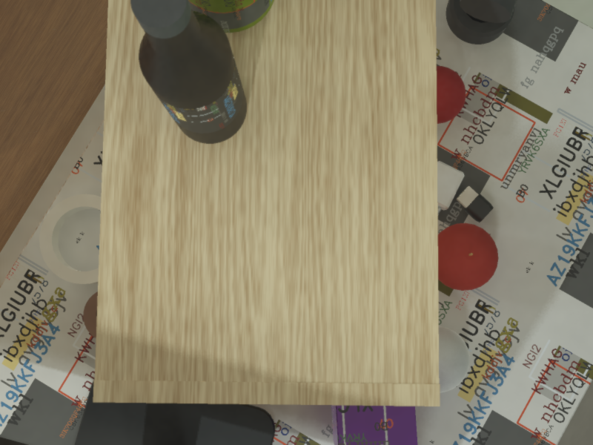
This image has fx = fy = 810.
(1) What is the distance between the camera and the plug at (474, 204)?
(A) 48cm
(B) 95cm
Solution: B
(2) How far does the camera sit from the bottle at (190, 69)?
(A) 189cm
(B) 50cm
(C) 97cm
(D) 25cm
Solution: B
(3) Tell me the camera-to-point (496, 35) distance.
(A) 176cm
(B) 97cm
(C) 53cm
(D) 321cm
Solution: B
